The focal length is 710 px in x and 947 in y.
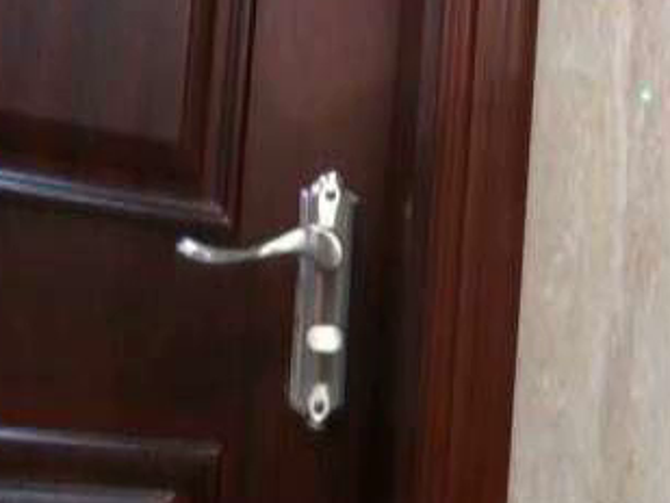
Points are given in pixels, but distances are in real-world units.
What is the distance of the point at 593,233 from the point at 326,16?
24.6 cm

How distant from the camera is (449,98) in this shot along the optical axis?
0.469 m

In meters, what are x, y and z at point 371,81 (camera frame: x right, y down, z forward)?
(0.033, -0.101, 0.572)

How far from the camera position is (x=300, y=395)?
544mm

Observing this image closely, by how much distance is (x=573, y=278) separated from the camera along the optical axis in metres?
0.476

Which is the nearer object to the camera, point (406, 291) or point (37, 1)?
point (406, 291)

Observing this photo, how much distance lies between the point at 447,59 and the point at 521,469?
0.217m

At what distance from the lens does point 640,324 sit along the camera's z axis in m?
0.478

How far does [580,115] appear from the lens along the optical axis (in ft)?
1.591

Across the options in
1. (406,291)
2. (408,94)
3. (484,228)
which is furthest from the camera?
(408,94)

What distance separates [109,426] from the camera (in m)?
0.538

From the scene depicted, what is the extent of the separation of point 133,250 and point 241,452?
0.449 feet

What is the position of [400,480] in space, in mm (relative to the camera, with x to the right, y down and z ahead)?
(46, 119, 473)

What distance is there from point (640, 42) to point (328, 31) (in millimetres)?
241

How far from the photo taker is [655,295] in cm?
48.1

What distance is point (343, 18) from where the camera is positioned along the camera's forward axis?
1.882 feet

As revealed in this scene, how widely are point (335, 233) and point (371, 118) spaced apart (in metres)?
0.078

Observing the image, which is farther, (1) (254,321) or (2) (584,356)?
(1) (254,321)

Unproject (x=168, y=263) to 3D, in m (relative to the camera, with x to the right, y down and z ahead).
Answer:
(-0.119, 0.008, 0.549)

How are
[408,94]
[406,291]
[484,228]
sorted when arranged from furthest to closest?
[408,94] → [406,291] → [484,228]

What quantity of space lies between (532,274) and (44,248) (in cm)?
34.8

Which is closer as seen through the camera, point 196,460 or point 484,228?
point 484,228

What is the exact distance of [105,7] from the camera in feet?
1.831
